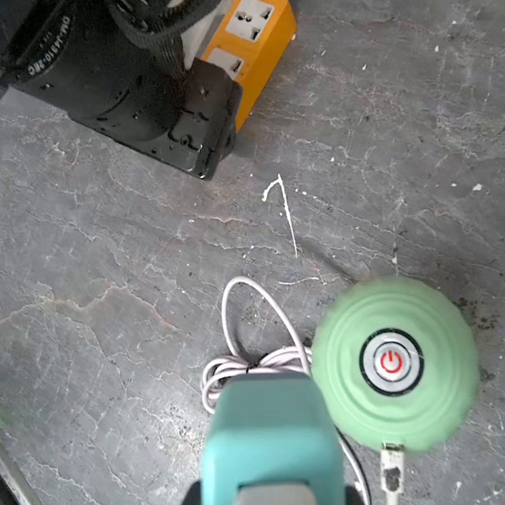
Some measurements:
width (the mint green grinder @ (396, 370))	3 inches
